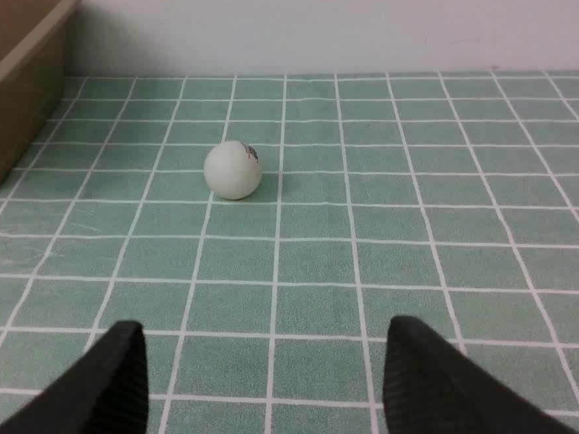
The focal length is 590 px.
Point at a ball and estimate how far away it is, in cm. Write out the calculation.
Position in the image: (233, 170)
Opposite edges: (221, 142), (243, 198)
Apparent size = sqrt((243 - 221)^2 + (198 - 142)^2) = 60 px
Actual size ≈ 4.2 cm
Distance = focal length * actual size / apparent size = 590 * 4.2 / 60 = 41.3 cm
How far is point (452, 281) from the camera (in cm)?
34.5
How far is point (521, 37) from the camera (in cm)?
55.4
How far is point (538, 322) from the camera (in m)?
0.32
